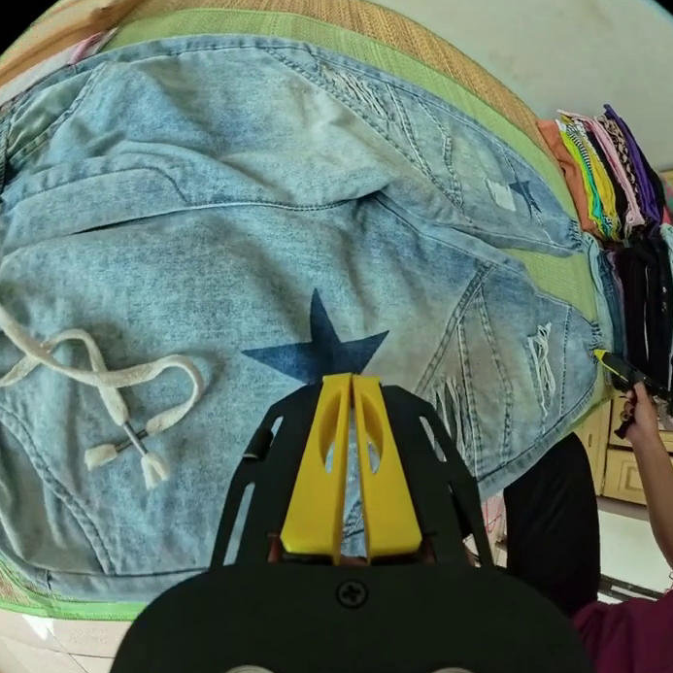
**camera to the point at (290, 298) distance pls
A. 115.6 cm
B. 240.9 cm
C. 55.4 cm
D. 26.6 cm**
D. 26.6 cm

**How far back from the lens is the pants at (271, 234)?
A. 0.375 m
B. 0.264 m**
B. 0.264 m

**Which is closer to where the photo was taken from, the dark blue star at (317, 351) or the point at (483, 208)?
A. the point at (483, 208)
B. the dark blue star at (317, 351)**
B. the dark blue star at (317, 351)

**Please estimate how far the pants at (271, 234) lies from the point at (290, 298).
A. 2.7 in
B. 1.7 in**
A. 2.7 in

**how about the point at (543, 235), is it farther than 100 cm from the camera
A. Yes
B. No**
B. No

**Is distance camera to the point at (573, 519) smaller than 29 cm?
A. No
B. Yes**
A. No

